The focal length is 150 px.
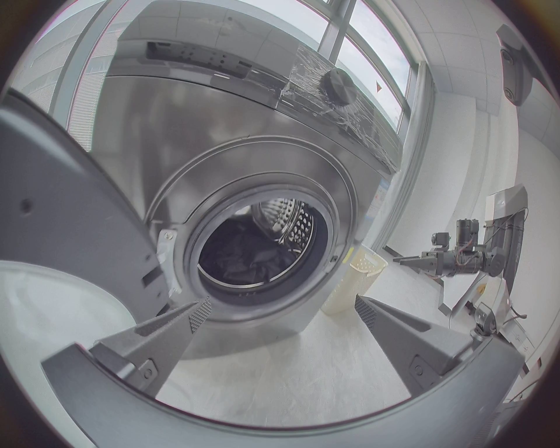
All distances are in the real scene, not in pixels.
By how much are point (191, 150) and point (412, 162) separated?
231.5 centimetres

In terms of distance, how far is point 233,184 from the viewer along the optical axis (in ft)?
0.62

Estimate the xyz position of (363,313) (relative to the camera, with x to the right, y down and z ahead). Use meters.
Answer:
(0.054, 0.058, 0.081)

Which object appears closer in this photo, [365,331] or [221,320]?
[221,320]

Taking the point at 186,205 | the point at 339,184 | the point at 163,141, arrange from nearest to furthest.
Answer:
the point at 163,141
the point at 186,205
the point at 339,184

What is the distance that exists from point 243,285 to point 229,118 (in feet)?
1.29

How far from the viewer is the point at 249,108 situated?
0.14 meters

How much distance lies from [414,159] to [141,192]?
7.961 ft

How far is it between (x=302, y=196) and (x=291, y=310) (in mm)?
367

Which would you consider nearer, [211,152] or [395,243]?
[211,152]

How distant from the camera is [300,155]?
8.10 inches

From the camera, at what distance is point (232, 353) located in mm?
448

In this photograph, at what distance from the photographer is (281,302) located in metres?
0.38

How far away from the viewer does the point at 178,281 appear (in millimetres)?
212

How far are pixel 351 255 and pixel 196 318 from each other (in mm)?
438

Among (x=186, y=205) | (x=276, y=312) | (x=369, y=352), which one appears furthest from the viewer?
(x=369, y=352)

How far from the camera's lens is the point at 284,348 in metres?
0.54

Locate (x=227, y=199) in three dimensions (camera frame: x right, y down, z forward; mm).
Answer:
(-70, -32, 194)

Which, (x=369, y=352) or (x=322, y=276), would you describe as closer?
(x=322, y=276)

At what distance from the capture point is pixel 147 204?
0.474 feet

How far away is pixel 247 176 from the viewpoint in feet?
0.62

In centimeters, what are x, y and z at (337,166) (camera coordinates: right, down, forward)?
(9.7, -9.7, 24.0)

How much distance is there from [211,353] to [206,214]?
1.651 ft
